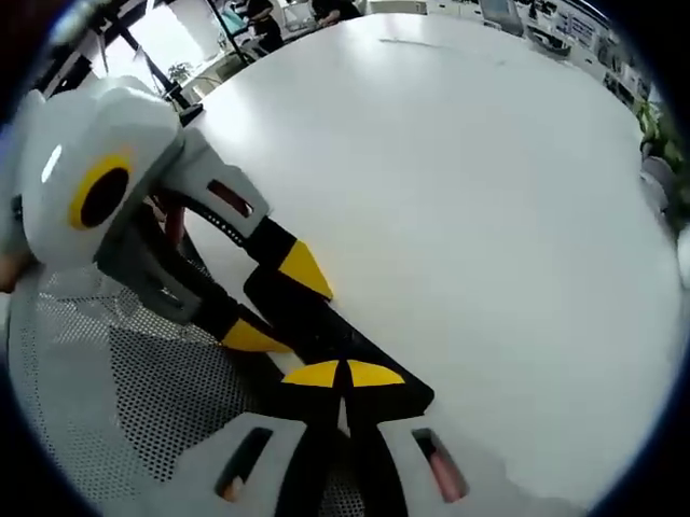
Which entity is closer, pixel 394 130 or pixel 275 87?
pixel 394 130

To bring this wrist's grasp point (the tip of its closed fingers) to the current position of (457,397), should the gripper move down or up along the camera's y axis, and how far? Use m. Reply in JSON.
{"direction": "down", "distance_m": 0.033}

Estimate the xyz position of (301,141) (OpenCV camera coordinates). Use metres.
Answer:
(-0.048, -0.135, 0.236)

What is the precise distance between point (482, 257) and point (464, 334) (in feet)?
0.18

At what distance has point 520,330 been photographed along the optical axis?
114 millimetres

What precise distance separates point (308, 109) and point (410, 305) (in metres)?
0.28

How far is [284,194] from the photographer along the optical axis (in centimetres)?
20.8

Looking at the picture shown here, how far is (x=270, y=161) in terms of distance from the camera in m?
0.24

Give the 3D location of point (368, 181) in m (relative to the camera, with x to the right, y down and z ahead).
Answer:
(0.022, -0.067, 0.189)

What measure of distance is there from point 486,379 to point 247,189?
178mm

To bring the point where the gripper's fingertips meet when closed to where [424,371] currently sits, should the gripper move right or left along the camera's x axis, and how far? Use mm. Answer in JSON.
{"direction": "right", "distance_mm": 39}

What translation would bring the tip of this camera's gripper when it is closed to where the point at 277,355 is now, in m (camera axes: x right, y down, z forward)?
(-0.055, 0.010, 0.011)

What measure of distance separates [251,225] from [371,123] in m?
0.19

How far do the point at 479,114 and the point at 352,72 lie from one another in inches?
9.09

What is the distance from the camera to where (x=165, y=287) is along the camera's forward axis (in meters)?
0.09

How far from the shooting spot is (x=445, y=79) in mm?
233

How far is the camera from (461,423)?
0.335 ft

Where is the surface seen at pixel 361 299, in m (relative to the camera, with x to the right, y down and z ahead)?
(0.013, 0.028, 0.152)

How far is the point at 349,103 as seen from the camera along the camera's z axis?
0.809ft

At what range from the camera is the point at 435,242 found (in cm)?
15.3

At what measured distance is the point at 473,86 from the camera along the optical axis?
0.21 m

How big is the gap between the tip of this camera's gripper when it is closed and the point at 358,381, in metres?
0.04

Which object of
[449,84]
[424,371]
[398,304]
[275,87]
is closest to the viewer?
[424,371]

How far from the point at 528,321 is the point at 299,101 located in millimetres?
384

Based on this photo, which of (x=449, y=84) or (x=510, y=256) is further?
(x=449, y=84)

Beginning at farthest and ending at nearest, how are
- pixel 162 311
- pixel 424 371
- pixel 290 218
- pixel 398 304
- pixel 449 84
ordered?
pixel 449 84 → pixel 290 218 → pixel 398 304 → pixel 424 371 → pixel 162 311

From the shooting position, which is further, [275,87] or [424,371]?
[275,87]
